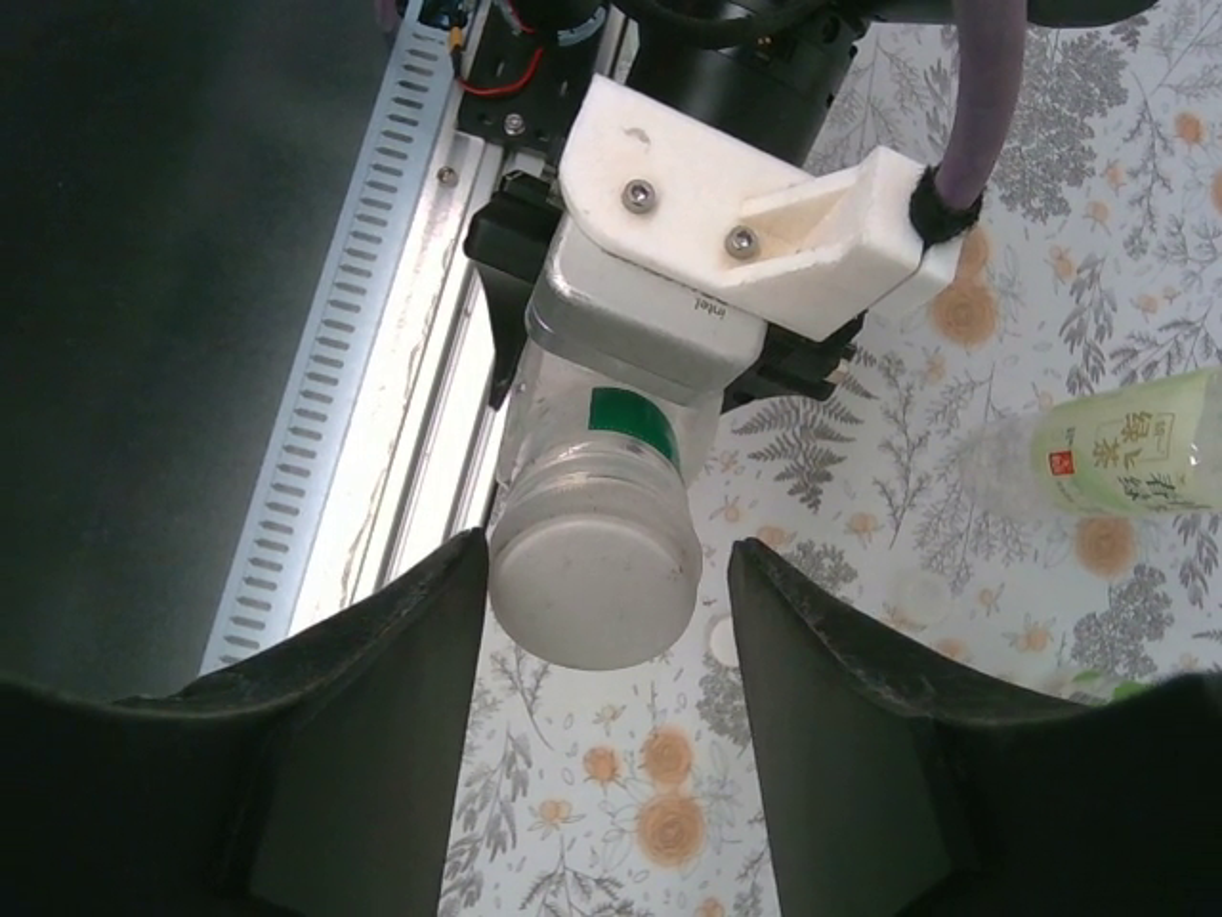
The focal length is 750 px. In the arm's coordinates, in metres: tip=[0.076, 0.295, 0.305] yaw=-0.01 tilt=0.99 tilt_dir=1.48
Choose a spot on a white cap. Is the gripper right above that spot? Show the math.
White cap: at (594, 572)
Where the gripper would land: (605, 552)
Offset right in the image ≈ -0.003 m
Offset up in the image ≈ -0.004 m
Image right, in the arm's axes = (cos(yaw), sin(yaw)) = (cos(-0.01), sin(-0.01)) = (1.000, -0.010)
Image up, in the arm's axes = (-sin(yaw), cos(yaw)) = (0.010, 1.000)
Move = offset right * image right + offset up * image up = -0.003 * (1.000, -0.010) + (-0.004) * (0.010, 1.000) = (-0.003, -0.004) m
Target = tip + move = (0.076, 0.295) + (-0.003, -0.004) = (0.073, 0.291) m
Length of the move = sqrt((-0.003)^2 + (-0.004)^2) = 0.005 m
Lined up (within 0.02 m)? 0.005 < 0.02, so yes
